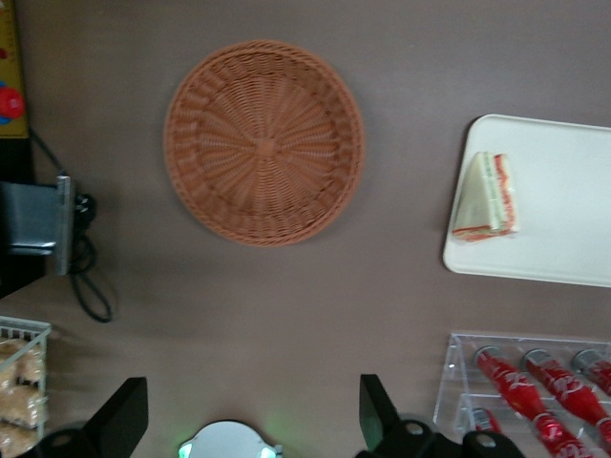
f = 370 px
Q: What's the distance from my viewpoint to the sandwich at pixel (487, 196)? Reply in plain English.
A: The distance from the camera to the sandwich at pixel (487, 196) is 565 mm.
Q: Quick one: depth of the tray at pixel (564, 190)? Reply in plain English.
A: As far as I can tell, the tray at pixel (564, 190) is 613 mm from the camera.
Q: If I drew a straight line from the sandwich at pixel (487, 196) to the basket at pixel (263, 143), how long would it be? Reply in plain English.
A: The vector from the sandwich at pixel (487, 196) to the basket at pixel (263, 143) has a length of 355 mm.
Q: Which one's further back, the basket at pixel (263, 143) or the surface at (170, 426)? Reply in plain English.
A: Comparing the surface at (170, 426) and the basket at pixel (263, 143), the more distant object is the surface at (170, 426).
Q: What is the distance between the camera and the surface at (285, 54)? Reply in plain English.
A: The picture puts the surface at (285, 54) at a depth of 508 mm.
Q: Judging from the image, how far is the surface at (445, 89) from the tray at pixel (564, 190)? Reply in plain English.
A: Measured in 3D, the distance from the surface at (445, 89) to the tray at pixel (564, 190) is 266 mm.
